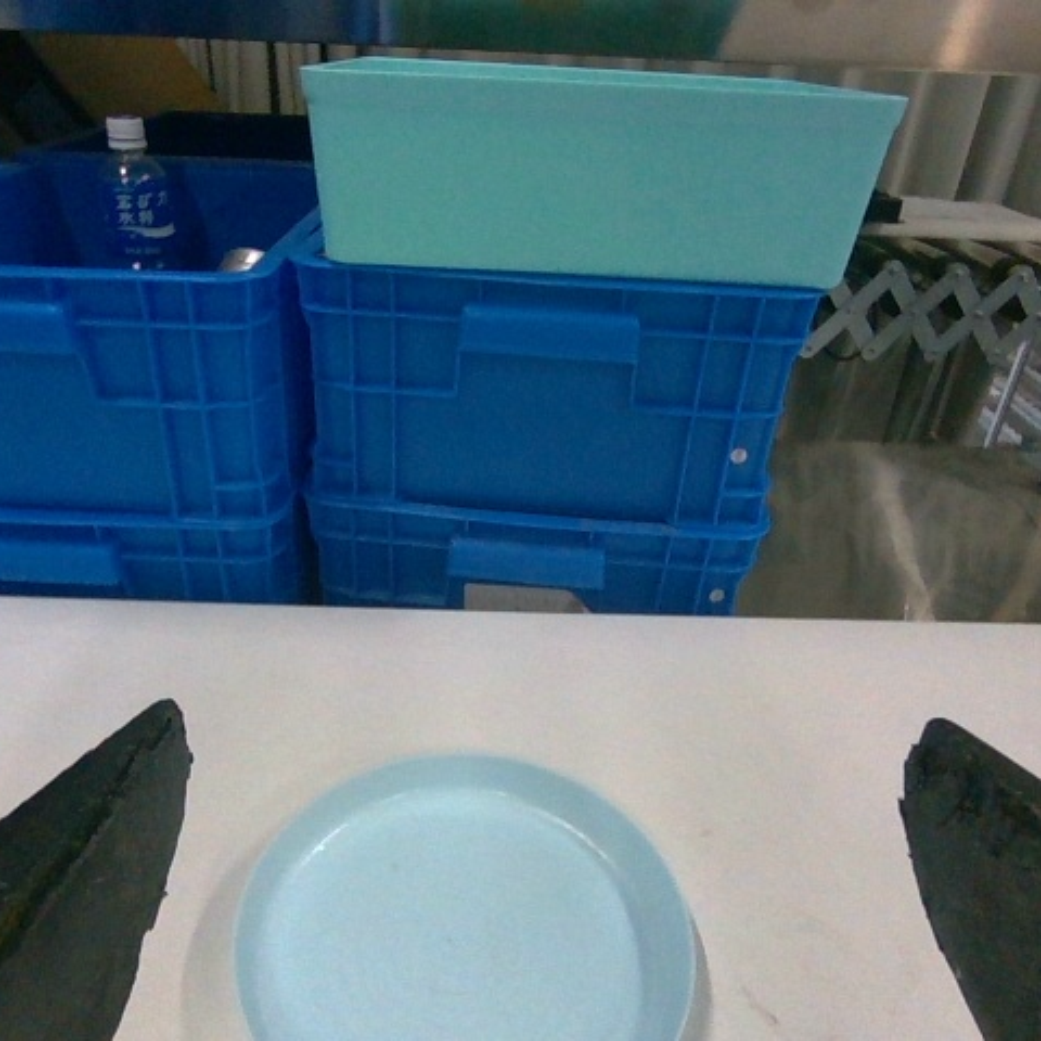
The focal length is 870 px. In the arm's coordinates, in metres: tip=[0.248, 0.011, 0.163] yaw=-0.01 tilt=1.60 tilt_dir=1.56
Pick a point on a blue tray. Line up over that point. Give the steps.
Blue tray: at (465, 914)
Where the gripper would land: below the picture
Gap right in the picture ≈ -0.002 m
Gap up in the picture ≈ 0.171 m
Picture right, in the arm's axes = (cos(yaw), sin(yaw)) = (cos(-0.01), sin(-0.01)) = (1.000, -0.010)
Picture up, in the arm's axes = (-sin(yaw), cos(yaw)) = (0.010, 1.000)
Move = gap right * picture right + gap up * picture up = -0.002 * (1.000, -0.010) + 0.171 * (0.010, 1.000) = (0.000, 0.171) m
New position = tip + move = (0.248, 0.011) + (0.000, 0.171) = (0.248, 0.182) m
Length of the move = sqrt(0.000^2 + 0.171^2) = 0.171 m
Lined up to begin with (within 0.02 m)? 0.171 >= 0.02, so no
